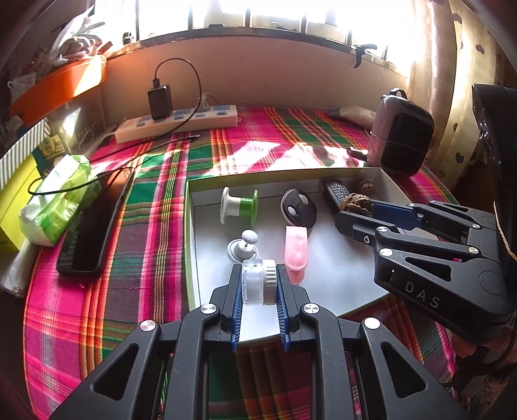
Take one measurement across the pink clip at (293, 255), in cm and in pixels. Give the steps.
Actual span ≈ 1.8 cm
Edge pixels: (284, 255), (308, 255)
Span in the image = 308 - 284 = 24 px
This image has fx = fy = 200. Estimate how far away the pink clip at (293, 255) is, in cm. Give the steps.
Distance = focal length · actual span / span in the image = 200 · 1.8 / 24 = 15.0 cm
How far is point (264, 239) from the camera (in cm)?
18.2
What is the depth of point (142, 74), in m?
0.333
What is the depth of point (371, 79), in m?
0.412
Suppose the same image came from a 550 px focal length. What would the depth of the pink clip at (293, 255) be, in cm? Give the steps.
Distance = focal length · actual span / span in the image = 550 · 1.8 / 24 = 41.2 cm
